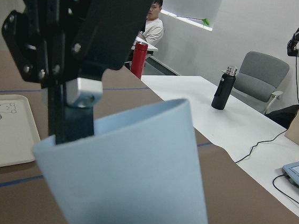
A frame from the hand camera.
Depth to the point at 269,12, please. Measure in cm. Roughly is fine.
Maybe 244 centimeters.
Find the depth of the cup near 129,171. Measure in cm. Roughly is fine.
The depth is 13 centimeters.
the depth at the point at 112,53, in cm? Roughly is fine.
Somewhere near 14 centimeters.
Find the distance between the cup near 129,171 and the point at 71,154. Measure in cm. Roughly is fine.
roughly 3 centimeters
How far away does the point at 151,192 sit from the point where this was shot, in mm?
It's about 133 millimeters away.
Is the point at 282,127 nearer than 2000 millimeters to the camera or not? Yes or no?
yes
